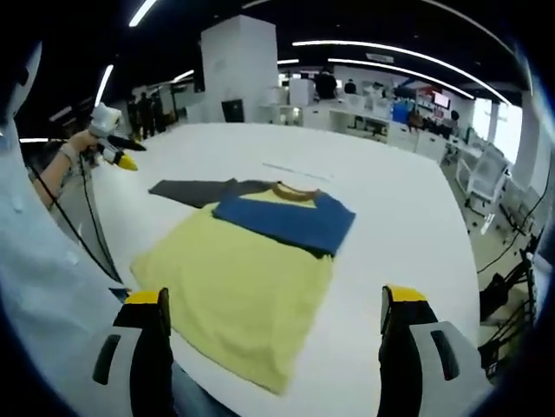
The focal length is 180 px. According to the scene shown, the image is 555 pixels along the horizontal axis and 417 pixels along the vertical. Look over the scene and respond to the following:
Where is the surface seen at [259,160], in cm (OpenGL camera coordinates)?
(-5.5, 18.6, -68.4)

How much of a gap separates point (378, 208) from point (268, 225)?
0.933ft

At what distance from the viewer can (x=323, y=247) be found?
320mm

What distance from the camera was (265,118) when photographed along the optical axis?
2933 millimetres

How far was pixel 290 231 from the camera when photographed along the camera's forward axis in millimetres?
366

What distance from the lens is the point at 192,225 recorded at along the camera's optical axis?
0.400 metres

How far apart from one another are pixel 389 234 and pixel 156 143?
1614mm

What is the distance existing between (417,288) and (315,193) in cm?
33.1

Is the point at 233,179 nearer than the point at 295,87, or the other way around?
the point at 233,179

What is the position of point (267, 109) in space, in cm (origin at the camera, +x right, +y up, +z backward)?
(-11.4, 172.6, -287.9)

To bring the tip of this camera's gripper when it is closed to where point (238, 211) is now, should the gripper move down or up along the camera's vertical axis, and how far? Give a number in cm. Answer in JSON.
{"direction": "up", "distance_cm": 4.9}

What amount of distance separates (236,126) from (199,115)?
108.1cm

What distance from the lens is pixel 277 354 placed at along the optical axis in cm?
18.1

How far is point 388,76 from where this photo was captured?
4027 mm

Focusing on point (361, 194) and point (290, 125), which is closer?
point (361, 194)

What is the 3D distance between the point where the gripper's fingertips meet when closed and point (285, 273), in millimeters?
172

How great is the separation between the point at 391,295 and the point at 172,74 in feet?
23.310

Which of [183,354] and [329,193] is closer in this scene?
[183,354]

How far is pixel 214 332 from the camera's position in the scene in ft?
0.687

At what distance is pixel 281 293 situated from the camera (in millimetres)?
262

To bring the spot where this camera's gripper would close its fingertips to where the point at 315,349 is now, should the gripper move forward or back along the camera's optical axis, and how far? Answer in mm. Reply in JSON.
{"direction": "forward", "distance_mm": 59}

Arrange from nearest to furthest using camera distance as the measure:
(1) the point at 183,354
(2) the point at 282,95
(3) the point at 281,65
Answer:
1. (1) the point at 183,354
2. (2) the point at 282,95
3. (3) the point at 281,65

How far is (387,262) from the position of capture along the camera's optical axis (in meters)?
0.287

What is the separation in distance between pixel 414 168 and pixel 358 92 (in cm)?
621.7

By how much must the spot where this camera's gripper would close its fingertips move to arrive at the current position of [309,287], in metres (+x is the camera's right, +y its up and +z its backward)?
(0.043, -0.067, -0.136)

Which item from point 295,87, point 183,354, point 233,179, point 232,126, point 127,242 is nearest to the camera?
point 183,354

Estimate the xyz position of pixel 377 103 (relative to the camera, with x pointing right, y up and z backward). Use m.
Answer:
(1.303, 1.321, -1.765)
